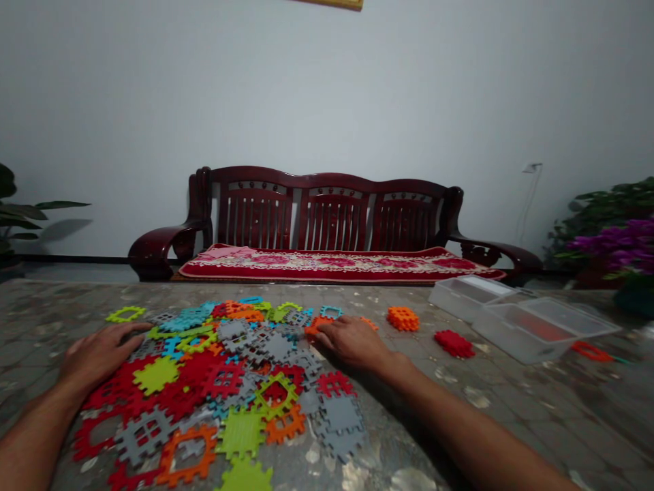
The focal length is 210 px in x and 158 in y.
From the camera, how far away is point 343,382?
13.75 inches

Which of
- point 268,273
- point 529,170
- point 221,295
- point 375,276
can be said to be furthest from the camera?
point 529,170

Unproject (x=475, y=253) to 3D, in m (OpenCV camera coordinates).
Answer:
(0.891, 0.060, 1.414)

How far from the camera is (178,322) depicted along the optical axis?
15.85 inches

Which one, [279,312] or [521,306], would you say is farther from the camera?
[521,306]

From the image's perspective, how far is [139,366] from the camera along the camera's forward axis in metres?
0.297

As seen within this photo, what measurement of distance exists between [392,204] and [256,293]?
1.254 m

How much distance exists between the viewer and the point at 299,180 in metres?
1.305

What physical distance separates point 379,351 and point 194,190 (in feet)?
4.430

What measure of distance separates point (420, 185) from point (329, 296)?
4.319ft

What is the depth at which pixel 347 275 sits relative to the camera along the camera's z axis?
0.996 m

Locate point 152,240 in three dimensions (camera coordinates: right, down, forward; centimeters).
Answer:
(-67.3, -2.8, 75.5)

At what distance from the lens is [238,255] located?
3.796 ft

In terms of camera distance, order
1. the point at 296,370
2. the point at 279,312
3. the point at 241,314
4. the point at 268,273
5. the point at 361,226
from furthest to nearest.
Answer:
the point at 361,226 → the point at 268,273 → the point at 279,312 → the point at 241,314 → the point at 296,370

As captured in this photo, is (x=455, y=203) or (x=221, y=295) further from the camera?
(x=455, y=203)

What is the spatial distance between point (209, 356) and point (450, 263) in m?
1.448

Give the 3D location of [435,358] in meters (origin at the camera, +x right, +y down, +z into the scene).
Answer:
(0.203, 0.285, 0.438)

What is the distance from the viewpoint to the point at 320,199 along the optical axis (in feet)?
4.556

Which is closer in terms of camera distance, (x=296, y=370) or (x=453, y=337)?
(x=296, y=370)

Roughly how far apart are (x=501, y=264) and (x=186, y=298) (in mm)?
1465

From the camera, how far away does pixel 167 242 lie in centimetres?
79.6

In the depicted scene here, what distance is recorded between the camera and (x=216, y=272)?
0.868m

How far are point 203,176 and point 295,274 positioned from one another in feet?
2.934
